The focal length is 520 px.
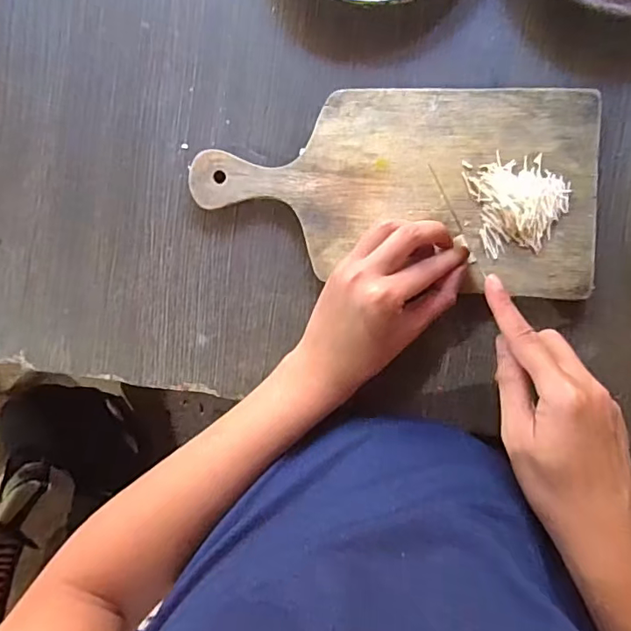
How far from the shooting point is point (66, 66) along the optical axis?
1.484ft

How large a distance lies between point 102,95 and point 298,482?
37.2cm

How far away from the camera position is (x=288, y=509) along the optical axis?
13.27 inches

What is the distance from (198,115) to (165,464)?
0.957ft

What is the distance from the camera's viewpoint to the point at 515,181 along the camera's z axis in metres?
0.39

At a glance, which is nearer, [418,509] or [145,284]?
[418,509]

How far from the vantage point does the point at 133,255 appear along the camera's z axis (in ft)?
1.51

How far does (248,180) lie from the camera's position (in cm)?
42.3

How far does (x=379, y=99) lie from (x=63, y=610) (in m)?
0.43

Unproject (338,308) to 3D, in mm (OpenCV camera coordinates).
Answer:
(16, -6, 374)

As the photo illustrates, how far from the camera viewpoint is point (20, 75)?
1.506 feet

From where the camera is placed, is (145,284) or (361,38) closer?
(361,38)

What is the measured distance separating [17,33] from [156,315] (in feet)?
0.98

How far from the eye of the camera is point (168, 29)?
0.44 metres

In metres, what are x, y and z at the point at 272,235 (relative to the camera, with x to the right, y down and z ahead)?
(-0.037, -0.070, 0.440)

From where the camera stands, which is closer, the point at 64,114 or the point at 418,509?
the point at 418,509

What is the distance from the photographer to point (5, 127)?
467 millimetres

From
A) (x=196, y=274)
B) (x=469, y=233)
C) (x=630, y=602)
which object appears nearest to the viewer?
(x=630, y=602)

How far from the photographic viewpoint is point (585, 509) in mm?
317

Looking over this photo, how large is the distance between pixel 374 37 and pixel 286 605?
0.40m

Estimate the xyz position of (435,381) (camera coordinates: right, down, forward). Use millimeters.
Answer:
(96, 51, 429)

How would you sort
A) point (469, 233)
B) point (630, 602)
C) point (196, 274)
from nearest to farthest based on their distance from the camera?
point (630, 602), point (469, 233), point (196, 274)

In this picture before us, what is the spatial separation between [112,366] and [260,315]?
0.478 ft
